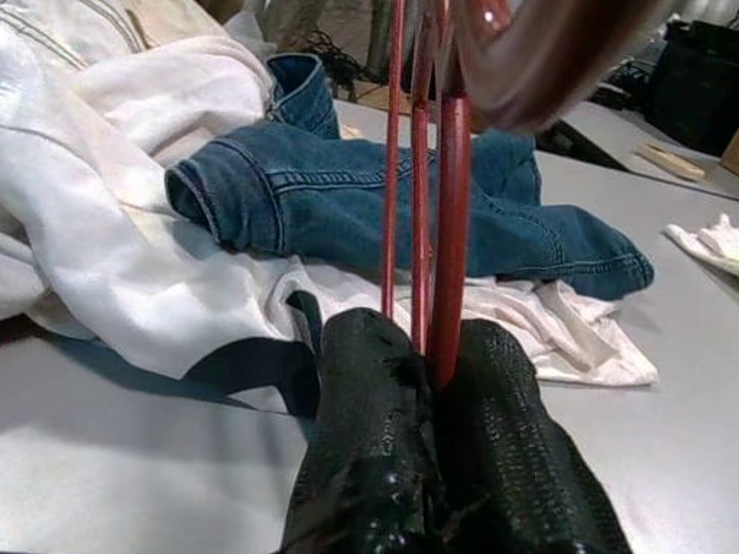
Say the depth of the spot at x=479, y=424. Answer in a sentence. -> The spot at x=479, y=424 sits about 2.6 in away.
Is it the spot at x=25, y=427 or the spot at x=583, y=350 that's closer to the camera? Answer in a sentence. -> It's the spot at x=25, y=427.
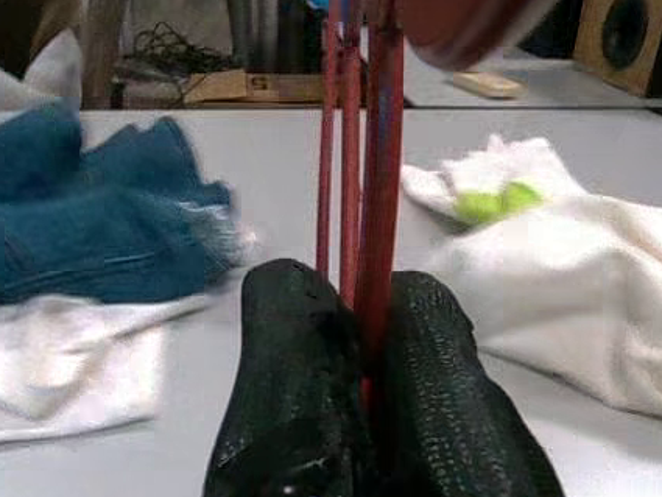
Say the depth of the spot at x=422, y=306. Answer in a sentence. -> The spot at x=422, y=306 sits about 3.1 in away.
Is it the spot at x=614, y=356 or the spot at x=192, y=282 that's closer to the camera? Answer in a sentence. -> It's the spot at x=614, y=356.
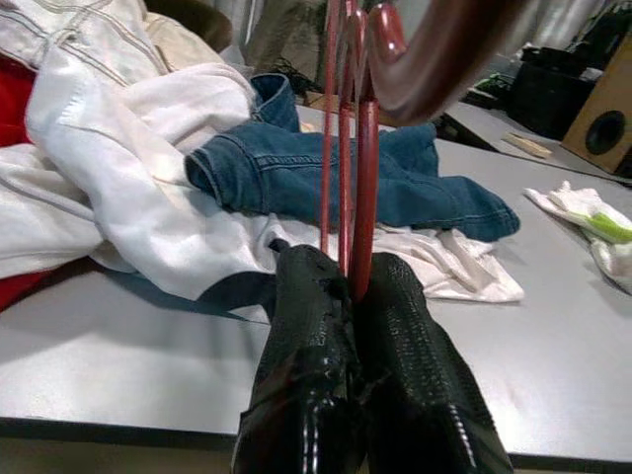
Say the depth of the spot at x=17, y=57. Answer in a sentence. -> The spot at x=17, y=57 sits about 11.9 in away.
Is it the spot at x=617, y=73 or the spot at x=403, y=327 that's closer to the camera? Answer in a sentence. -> It's the spot at x=403, y=327.
